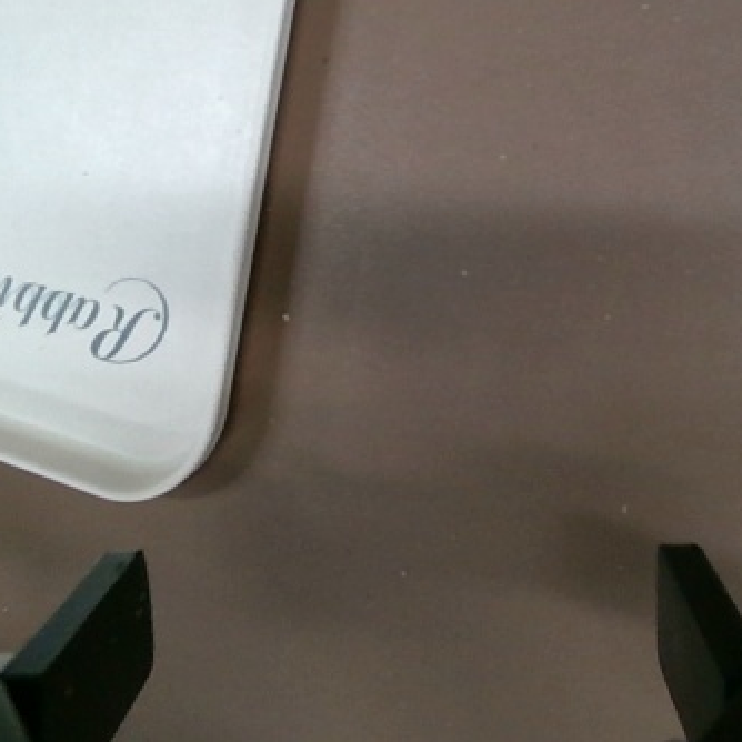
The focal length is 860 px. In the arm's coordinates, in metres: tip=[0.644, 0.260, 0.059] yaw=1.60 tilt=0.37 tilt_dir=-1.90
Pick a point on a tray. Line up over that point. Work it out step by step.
Tray: at (23, 47)
Spot straight below the gripper: (500, 483)
Gap right in the picture ≈ -0.155 m
Gap up in the picture ≈ 0.128 m
Picture right, in the arm's axes = (cos(yaw), sin(yaw)) = (cos(1.60), sin(1.60)) = (-0.029, 1.000)
Picture up, in the arm's axes = (-sin(yaw), cos(yaw)) = (-1.000, -0.029)
Move = gap right · picture right + gap up · picture up = -0.155 · (-0.029, 1.000) + 0.128 · (-1.000, -0.029) = (-0.124, -0.159) m
New position = tip + move = (0.644, 0.260) + (-0.124, -0.159) = (0.520, 0.101) m
Distance to move = √((-0.124)² + (-0.159)²) = 0.202 m
Lined up to begin with (within 0.02 m)? 0.202 ≥ 0.02, so no
